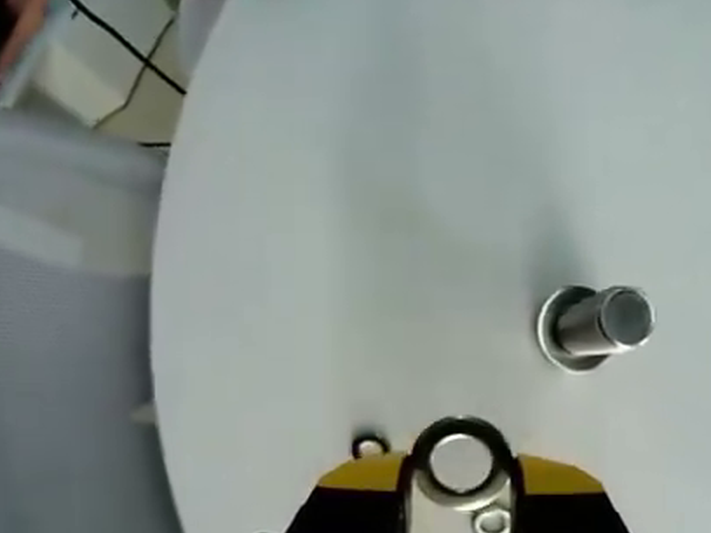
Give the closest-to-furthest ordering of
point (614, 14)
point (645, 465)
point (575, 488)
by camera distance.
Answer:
point (575, 488)
point (645, 465)
point (614, 14)

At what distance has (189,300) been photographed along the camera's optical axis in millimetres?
204

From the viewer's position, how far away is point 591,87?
6.30 inches

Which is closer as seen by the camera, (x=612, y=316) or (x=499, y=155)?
(x=612, y=316)

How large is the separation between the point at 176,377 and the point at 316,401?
9.5 centimetres

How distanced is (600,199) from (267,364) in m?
0.181

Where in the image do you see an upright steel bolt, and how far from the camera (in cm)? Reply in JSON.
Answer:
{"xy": [595, 324], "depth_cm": 8.4}

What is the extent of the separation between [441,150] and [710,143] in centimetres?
16.1

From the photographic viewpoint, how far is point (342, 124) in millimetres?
199

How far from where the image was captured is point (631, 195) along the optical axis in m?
0.140

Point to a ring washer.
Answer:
[460,462]

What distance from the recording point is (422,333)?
0.157 meters

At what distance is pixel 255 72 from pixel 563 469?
0.941ft

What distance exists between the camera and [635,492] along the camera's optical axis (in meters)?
0.108

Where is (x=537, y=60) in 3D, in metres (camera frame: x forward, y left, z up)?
(0.174, -0.097, 0.125)

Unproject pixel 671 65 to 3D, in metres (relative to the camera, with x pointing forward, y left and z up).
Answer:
(0.147, -0.190, 0.142)

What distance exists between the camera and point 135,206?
24.9 cm

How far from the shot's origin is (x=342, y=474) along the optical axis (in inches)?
3.41
